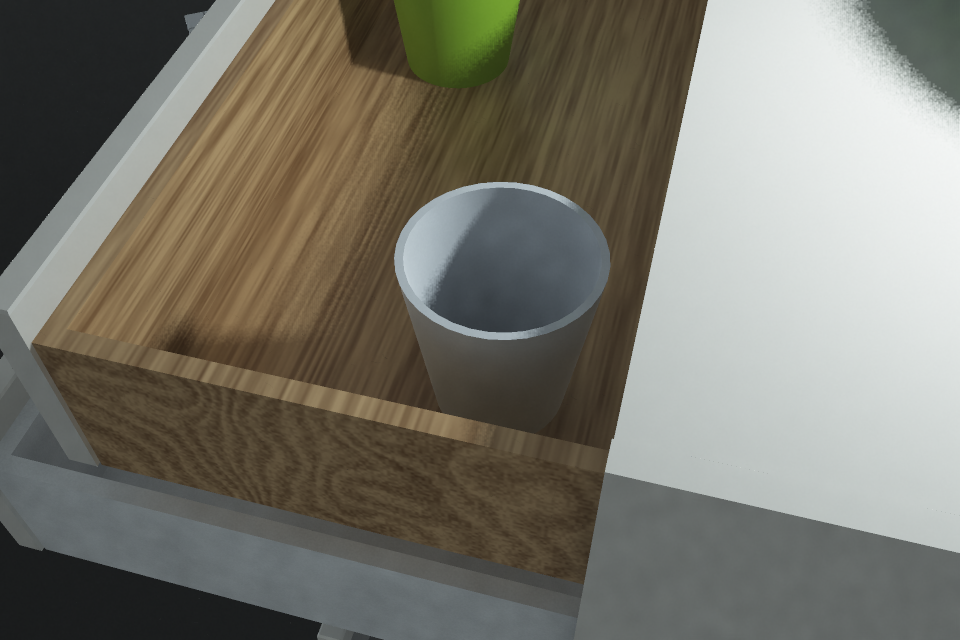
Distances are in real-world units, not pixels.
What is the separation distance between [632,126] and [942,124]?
0.589 feet

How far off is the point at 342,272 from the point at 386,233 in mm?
30

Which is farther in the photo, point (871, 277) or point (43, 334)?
point (43, 334)

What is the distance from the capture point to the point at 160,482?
1.582ft

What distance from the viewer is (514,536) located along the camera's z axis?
12.87 inches

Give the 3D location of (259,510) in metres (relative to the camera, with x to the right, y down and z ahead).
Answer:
(-0.107, 0.092, 0.472)

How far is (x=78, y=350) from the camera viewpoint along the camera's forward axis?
31.2cm

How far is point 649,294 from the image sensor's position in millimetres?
287

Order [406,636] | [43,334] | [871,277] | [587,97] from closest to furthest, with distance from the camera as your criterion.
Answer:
[871,277]
[43,334]
[406,636]
[587,97]

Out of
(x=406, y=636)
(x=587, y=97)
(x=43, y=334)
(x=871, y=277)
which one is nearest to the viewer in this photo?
(x=871, y=277)

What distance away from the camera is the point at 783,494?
0.244 metres

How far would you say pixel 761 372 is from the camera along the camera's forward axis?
26.9 centimetres

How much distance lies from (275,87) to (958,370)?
0.994ft

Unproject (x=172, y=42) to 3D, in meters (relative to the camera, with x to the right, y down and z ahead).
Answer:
(-0.724, -0.654, 2.301)

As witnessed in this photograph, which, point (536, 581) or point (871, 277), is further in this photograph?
point (536, 581)

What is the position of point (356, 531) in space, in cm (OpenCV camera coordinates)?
(-5.9, 10.1, 46.5)

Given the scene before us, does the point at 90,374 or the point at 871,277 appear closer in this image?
the point at 871,277

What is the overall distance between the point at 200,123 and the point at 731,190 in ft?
0.674

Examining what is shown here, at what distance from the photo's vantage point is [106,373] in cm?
31.6

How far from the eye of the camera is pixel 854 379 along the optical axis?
26.8 cm

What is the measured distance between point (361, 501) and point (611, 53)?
306mm

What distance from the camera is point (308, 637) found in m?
1.389

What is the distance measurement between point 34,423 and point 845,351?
330mm
